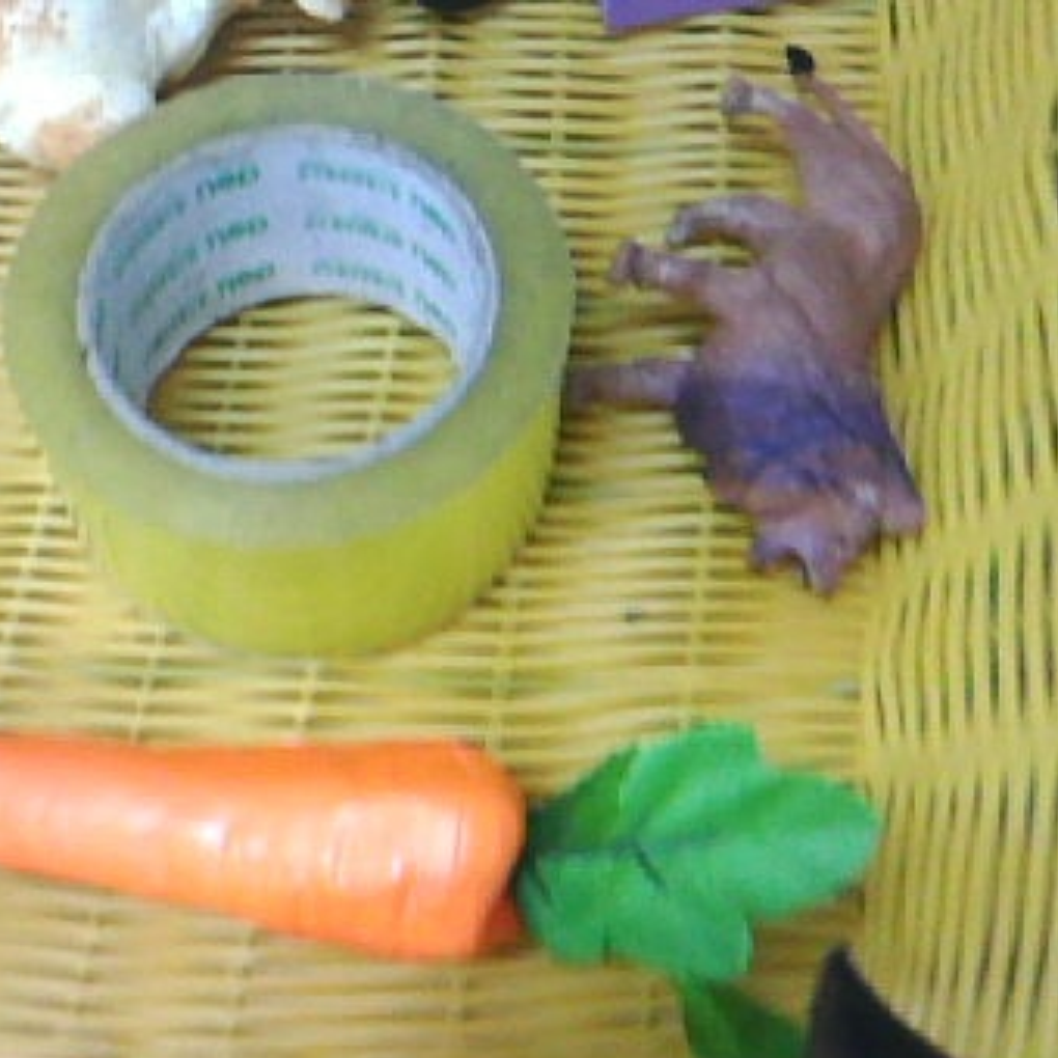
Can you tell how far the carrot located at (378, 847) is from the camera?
26.2 cm.
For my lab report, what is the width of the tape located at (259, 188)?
10.5 cm.
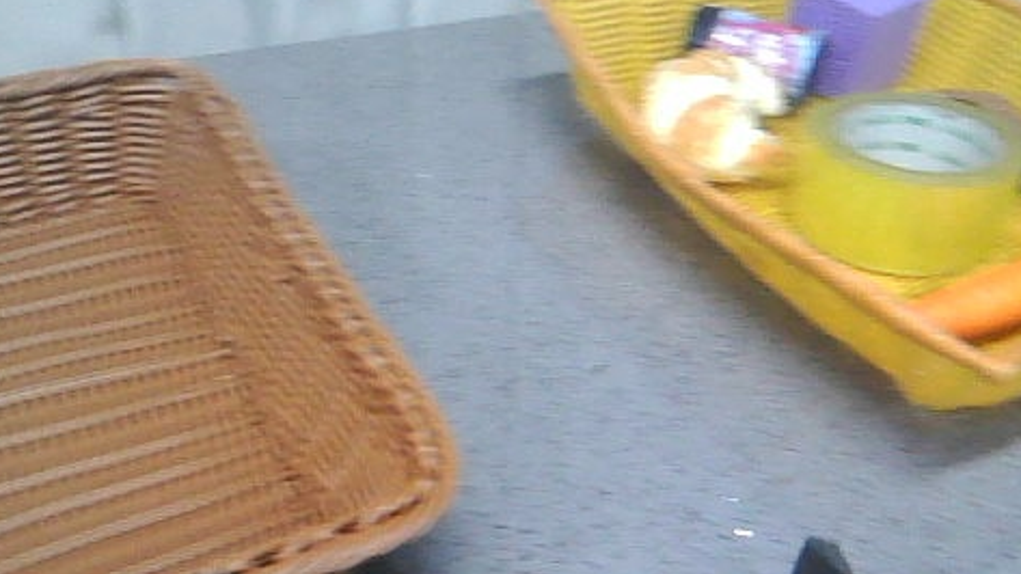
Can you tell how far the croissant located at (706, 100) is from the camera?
56.4 cm.
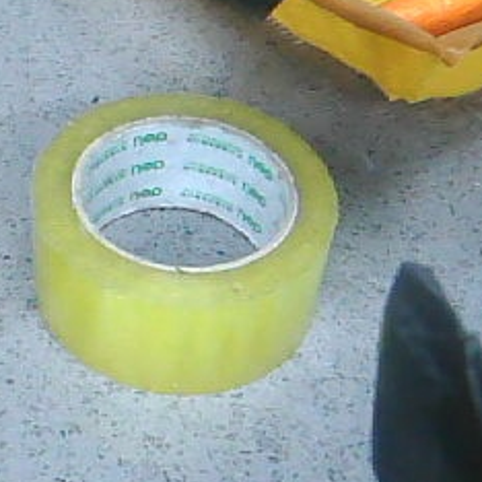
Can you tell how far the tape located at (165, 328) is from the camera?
33.2 cm.
